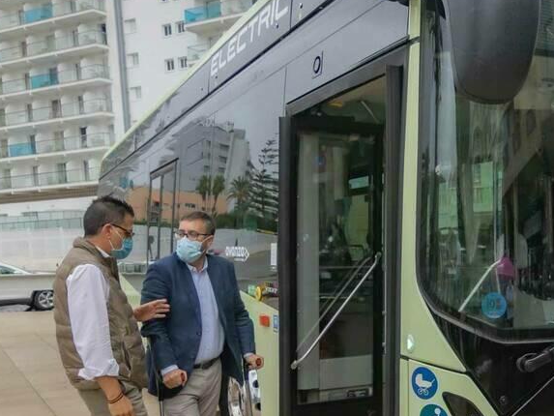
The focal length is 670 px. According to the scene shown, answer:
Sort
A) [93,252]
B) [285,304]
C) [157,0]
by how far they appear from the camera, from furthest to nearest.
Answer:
[157,0]
[285,304]
[93,252]

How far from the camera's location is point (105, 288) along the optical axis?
3.39 metres

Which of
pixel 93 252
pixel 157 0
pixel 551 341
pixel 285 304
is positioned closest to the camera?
pixel 551 341

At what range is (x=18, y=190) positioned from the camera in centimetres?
6444

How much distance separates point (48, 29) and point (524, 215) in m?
67.0

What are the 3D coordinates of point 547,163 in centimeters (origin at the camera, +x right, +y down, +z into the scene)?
(114, -19, 271)

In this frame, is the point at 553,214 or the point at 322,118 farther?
the point at 322,118

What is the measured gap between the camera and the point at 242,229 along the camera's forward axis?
16.9 ft

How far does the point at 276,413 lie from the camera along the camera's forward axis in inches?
173

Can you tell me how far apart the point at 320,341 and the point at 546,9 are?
251cm

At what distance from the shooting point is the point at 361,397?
175 inches

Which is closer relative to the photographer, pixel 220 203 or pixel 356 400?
pixel 356 400

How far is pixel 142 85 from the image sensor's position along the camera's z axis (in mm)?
56630

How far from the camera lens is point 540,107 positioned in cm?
273

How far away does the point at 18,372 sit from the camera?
32.7ft

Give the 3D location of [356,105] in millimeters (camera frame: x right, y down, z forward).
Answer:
(496, -632, 4179)

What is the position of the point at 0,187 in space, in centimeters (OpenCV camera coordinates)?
(-2429, -175, 6590)

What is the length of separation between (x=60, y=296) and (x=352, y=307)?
1.89m

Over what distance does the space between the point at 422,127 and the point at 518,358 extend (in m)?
1.05

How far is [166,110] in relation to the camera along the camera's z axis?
8.04 meters

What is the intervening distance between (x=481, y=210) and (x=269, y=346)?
2.26 m

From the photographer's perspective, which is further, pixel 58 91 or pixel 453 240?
pixel 58 91

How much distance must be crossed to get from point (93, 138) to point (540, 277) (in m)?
61.2
